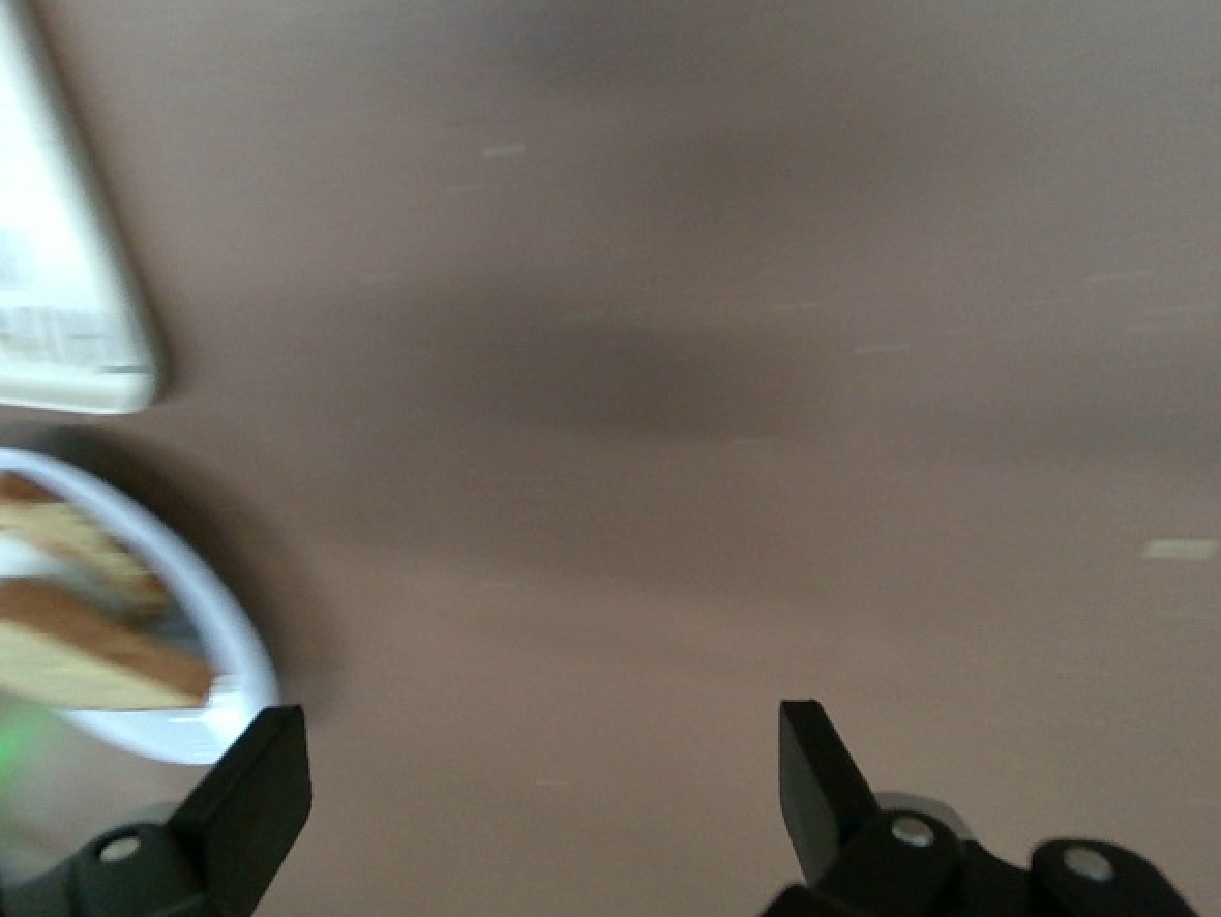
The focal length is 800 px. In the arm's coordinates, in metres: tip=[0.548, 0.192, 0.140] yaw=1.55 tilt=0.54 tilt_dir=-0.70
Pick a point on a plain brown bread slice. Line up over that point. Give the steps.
Plain brown bread slice: pixel (17, 508)
Spot straight below the gripper: (705, 398)
Gap right in the picture ≈ -0.311 m
Gap up in the picture ≈ -0.085 m
Picture right, in the arm's axes = (cos(yaw), sin(yaw)) = (cos(1.55), sin(1.55)) = (0.021, 1.000)
Picture up, in the arm's axes = (-sin(yaw), cos(yaw)) = (-1.000, 0.021)
Move = gap right * picture right + gap up * picture up = -0.311 * (0.021, 1.000) + (-0.085) * (-1.000, 0.021) = (0.078, -0.313) m
New position = tip + move = (0.548, 0.192) + (0.078, -0.313) = (0.626, -0.121) m
Length of the move = sqrt(0.078^2 + (-0.313)^2) = 0.323 m
Lined up before the move (within 0.02 m)? 0.323 >= 0.02, so no
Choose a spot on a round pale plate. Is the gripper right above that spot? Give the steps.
Round pale plate: pixel (168, 735)
Spot straight below the gripper: (705, 398)
Gap right in the picture ≈ -0.306 m
Gap up in the picture ≈ -0.266 m
Picture right, in the arm's axes = (cos(yaw), sin(yaw)) = (cos(1.55), sin(1.55)) = (0.021, 1.000)
Picture up, in the arm's axes = (-sin(yaw), cos(yaw)) = (-1.000, 0.021)
Move = gap right * picture right + gap up * picture up = -0.306 * (0.021, 1.000) + (-0.266) * (-1.000, 0.021) = (0.260, -0.312) m
New position = tip + move = (0.548, 0.192) + (0.260, -0.312) = (0.808, -0.120) m
Length of the move = sqrt(0.260^2 + (-0.312)^2) = 0.406 m
Lined up (within 0.02 m)? 0.406 >= 0.02, so no
